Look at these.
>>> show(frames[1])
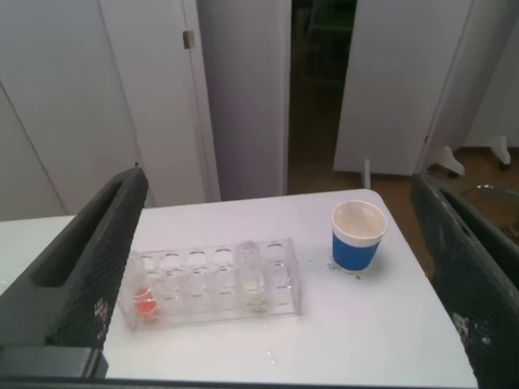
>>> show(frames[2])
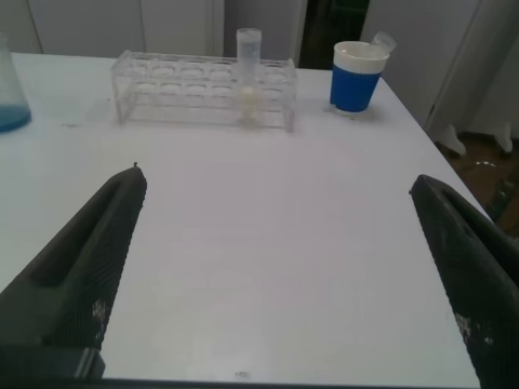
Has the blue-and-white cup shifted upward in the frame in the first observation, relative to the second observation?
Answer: No
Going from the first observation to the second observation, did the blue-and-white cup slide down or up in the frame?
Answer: Up
